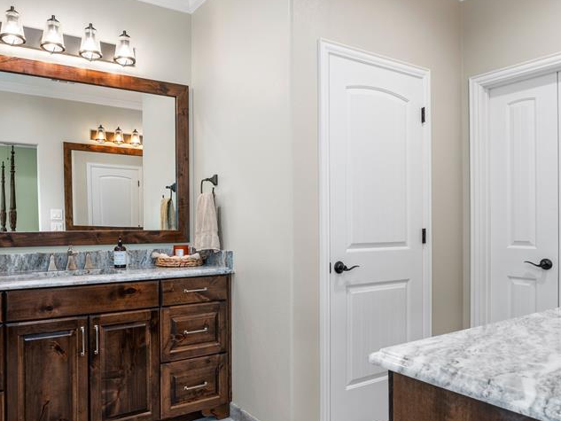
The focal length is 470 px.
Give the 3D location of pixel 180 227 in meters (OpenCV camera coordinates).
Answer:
(-0.70, 0.12, 3.22)

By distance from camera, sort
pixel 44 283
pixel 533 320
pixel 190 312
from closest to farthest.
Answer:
1. pixel 533 320
2. pixel 44 283
3. pixel 190 312

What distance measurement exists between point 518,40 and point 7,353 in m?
3.35

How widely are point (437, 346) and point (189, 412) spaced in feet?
6.75

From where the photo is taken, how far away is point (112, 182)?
300cm

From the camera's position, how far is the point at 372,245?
2769 mm

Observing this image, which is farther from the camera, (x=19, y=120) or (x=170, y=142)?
(x=170, y=142)

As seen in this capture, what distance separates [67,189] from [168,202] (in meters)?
0.66

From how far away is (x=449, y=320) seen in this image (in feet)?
10.4

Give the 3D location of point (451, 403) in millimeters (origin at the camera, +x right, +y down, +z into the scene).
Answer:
(299, 342, 855)

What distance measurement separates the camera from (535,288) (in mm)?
3004

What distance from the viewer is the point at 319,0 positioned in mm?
2571

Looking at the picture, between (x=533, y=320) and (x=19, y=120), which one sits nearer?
(x=533, y=320)

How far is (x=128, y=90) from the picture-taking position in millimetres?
3064

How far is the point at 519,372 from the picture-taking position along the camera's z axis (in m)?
0.85

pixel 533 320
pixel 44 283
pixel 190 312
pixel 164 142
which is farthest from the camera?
pixel 164 142

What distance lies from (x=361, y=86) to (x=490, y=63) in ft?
3.32

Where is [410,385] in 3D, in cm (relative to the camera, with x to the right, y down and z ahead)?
(25, 33, 92)

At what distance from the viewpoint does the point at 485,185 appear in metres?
3.23

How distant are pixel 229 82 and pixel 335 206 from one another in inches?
40.9

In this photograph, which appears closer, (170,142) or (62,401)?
(62,401)

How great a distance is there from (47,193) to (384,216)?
2018 mm

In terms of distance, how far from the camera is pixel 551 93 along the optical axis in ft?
9.73
